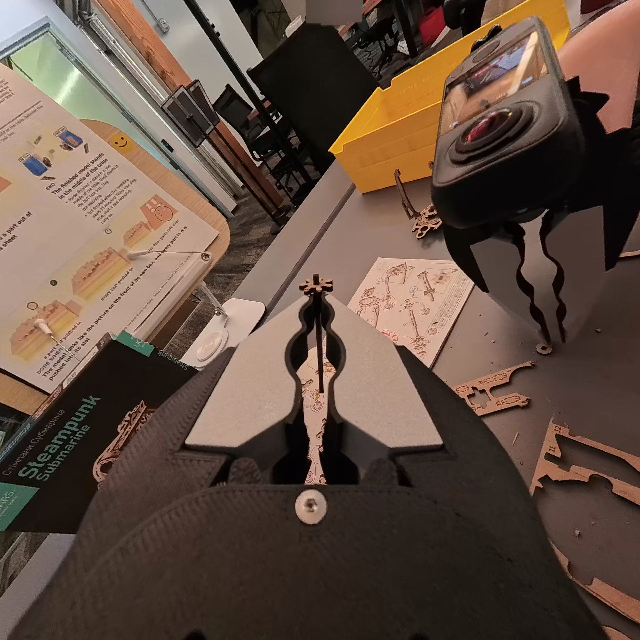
Input: Which lies at a shorter distance from the camera: the spot at column 16, row 289 or the spot at column 187, row 322?
Output: spot at column 16, row 289
Input: Which lies at a shorter distance from the camera: the spot at column 521, row 126 or the spot at column 147, row 329?
Output: spot at column 521, row 126
Input: Which lies at a shorter distance from the camera: the spot at column 119, row 161 or the spot at column 280, row 134?
Output: spot at column 119, row 161
Input: Is it more than 800 mm from the camera to the spot at column 44, row 102? Write 1 for yes and 0 for no.
Output: 0
Input: Tell me the distance between the spot at column 187, row 322 and the spot at column 16, row 289. Give it in mm. Digits only.
Output: 2512
